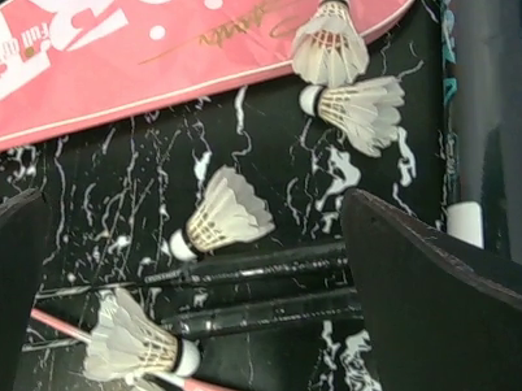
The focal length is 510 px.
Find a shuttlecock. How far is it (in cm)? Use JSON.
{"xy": [233, 216], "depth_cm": 39.4}
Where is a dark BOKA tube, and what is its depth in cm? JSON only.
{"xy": [496, 181], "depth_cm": 35.2}
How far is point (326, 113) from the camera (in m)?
0.437
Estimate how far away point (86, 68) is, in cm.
49.8
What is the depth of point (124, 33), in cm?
50.3
